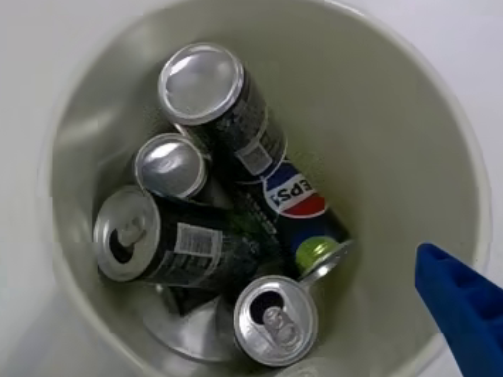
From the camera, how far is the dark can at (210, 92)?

0.317 meters

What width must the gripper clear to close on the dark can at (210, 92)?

0.046 meters

